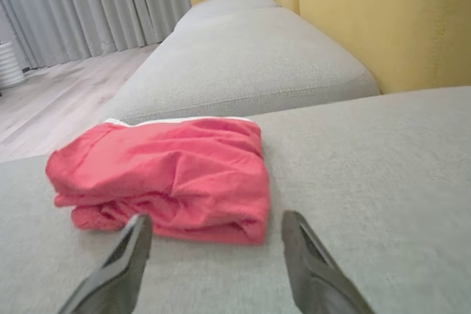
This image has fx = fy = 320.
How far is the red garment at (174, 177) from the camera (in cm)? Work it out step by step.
Actual span: about 14.5 cm
Opposite edges: (45, 171), (268, 183)
Span in pixels = sqrt((268 - 45)^2 + (183 - 171)^2) = 223 px
Depth = focal length * actual span / span in pixels = 320 * 14.5 / 223 = 20.8 cm
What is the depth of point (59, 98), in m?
2.268
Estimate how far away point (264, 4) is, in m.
1.614
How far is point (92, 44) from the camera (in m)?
3.498
